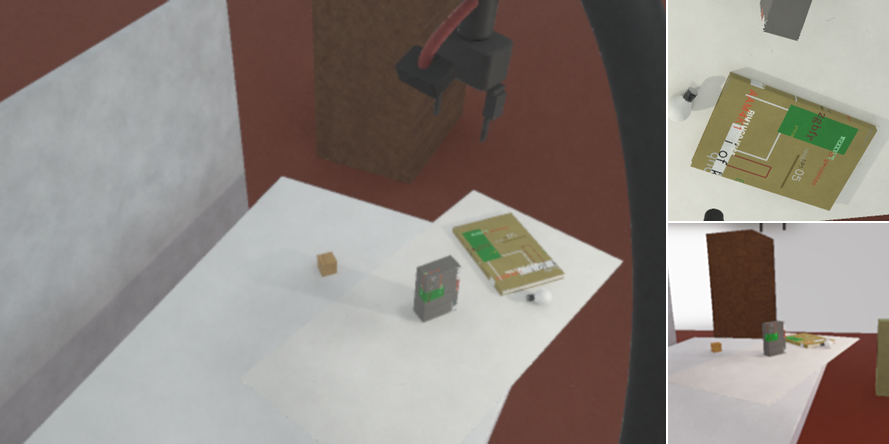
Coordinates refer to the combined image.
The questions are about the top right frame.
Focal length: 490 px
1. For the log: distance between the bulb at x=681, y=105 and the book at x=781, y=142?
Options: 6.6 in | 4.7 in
4.7 in
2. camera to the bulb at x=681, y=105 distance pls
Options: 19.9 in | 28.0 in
19.9 in
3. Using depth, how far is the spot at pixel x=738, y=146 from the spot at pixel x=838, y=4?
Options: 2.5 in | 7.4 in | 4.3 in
7.4 in
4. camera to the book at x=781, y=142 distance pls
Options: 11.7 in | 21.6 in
21.6 in
